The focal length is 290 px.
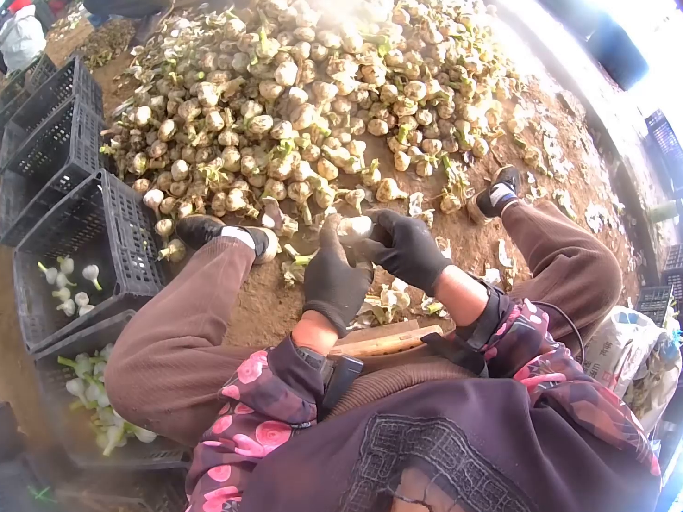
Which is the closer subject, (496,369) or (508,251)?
(496,369)

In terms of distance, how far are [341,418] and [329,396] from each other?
0.089m

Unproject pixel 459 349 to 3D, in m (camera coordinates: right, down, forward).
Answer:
(0.157, 0.122, 0.340)

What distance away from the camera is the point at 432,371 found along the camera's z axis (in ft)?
1.024

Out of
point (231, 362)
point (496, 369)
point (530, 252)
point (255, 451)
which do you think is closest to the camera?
point (255, 451)

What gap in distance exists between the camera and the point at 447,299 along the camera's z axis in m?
0.338

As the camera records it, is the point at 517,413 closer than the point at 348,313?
Yes

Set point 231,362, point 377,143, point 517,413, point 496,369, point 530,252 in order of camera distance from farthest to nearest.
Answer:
1. point 377,143
2. point 530,252
3. point 231,362
4. point 496,369
5. point 517,413

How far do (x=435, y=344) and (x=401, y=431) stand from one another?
20.1 centimetres

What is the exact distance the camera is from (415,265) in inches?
13.38

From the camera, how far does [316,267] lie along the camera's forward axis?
1.109 feet

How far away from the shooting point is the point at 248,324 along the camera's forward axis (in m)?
0.614

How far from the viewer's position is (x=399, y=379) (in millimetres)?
310

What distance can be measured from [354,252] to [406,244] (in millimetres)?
80

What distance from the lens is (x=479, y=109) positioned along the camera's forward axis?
0.656 meters

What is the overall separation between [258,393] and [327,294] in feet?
0.440

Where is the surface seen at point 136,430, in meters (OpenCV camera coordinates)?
(-0.472, 0.408, 0.443)

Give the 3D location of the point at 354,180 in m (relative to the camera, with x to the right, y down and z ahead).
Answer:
(0.033, -0.188, 0.695)

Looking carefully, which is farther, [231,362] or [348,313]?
[231,362]

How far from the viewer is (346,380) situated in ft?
1.042

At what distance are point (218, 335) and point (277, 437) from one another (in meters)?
0.206

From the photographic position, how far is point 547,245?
1.483 ft

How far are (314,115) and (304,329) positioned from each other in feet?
1.615
